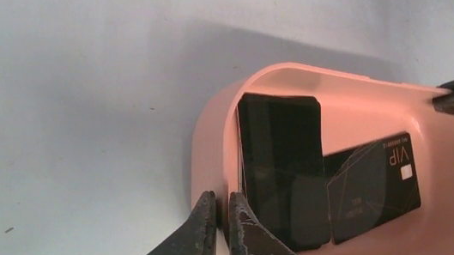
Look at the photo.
In this image, is the black card seen at [368, 170] less than 19 centimeters from the tips of the fingers?
yes
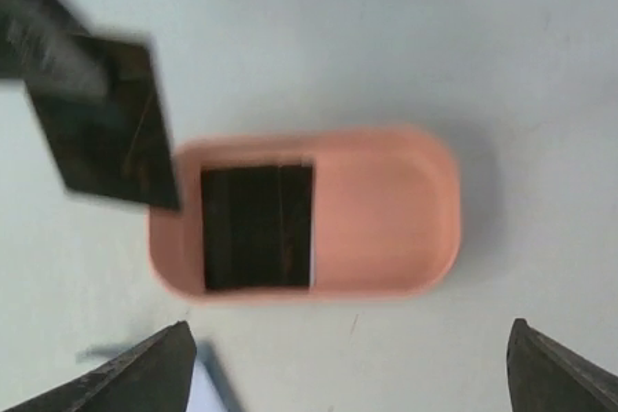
In this image, is the pink oval tray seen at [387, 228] less than 60 centimeters from the tips of the fingers?
yes
